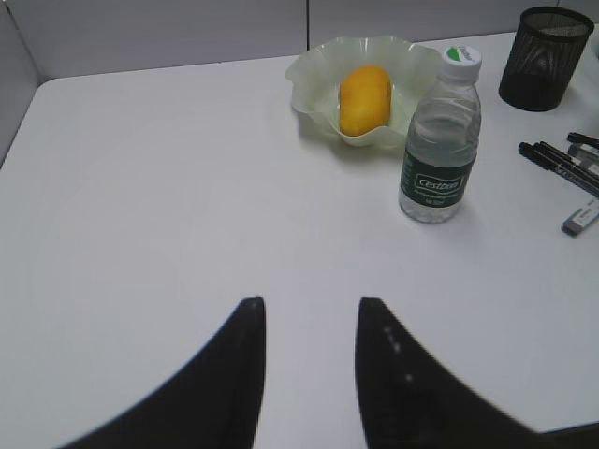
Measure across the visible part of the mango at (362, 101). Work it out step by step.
Real span ≈ 5.8 cm
Edges: (340, 101), (390, 101)
Apparent span = 390 - 340 = 50 px
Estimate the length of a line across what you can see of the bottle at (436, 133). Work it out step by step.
Real span ≈ 5.7 cm
Edges: (409, 129), (477, 139)
Apparent span = sqrt((477 - 409)^2 + (139 - 129)^2) = 69 px
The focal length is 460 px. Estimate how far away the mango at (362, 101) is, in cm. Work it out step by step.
Distance = focal length * real span / apparent span = 460 * 5.8 / 50 = 53.4 cm
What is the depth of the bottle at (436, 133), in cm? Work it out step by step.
Distance = focal length * real span / apparent span = 460 * 5.7 / 69 = 38.0 cm
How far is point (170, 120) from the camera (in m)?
0.588
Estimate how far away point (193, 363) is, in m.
0.085
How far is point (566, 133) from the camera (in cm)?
54.6
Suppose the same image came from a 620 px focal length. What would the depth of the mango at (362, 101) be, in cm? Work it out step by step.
Distance = focal length * real span / apparent span = 620 * 5.8 / 50 = 71.9 cm
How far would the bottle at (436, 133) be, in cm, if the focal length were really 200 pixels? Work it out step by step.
Distance = focal length * real span / apparent span = 200 * 5.7 / 69 = 16.5 cm
